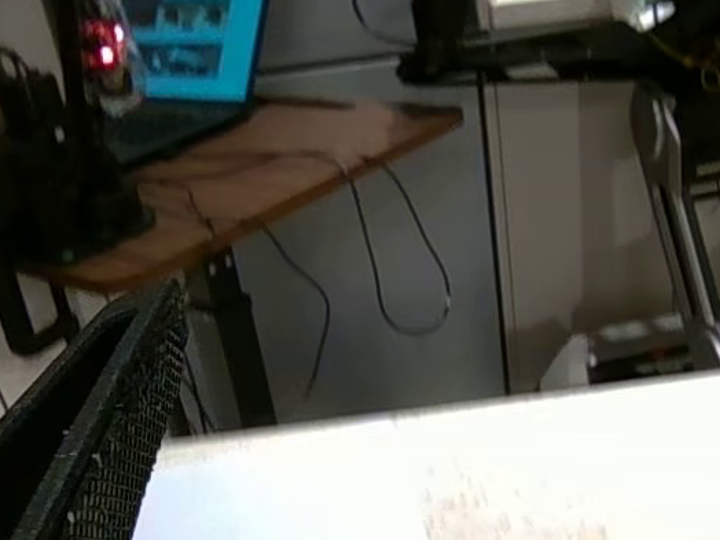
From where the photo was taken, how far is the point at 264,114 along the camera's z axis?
1188 mm

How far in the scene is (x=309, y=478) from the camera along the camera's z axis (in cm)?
37.0

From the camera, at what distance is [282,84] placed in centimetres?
151.1

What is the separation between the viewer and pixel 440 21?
121.0 cm

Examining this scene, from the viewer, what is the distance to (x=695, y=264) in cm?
121.2

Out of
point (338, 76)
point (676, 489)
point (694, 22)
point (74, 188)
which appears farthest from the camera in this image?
point (338, 76)

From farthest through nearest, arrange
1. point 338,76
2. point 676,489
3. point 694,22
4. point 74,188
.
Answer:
point 338,76
point 694,22
point 74,188
point 676,489

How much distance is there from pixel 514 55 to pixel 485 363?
75.9 cm

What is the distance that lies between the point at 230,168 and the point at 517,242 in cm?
84.7

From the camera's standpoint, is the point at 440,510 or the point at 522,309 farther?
the point at 522,309

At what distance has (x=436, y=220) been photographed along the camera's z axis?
1.653 meters

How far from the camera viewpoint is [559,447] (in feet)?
1.193

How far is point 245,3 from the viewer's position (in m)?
1.206

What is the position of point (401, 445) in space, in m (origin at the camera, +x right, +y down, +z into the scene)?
(0.018, 0.076, 0.382)

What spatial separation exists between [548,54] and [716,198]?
31.0 centimetres

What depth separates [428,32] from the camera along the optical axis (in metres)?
1.225

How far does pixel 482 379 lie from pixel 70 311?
1.087 metres

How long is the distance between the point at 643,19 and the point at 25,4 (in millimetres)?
916

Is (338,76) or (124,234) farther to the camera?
(338,76)

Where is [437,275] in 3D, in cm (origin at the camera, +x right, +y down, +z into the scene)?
(15.0, 1.2, 170.2)

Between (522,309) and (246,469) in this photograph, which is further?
(522,309)

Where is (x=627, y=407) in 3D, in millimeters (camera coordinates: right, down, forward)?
(118, 60, 384)

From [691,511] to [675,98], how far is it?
0.978m
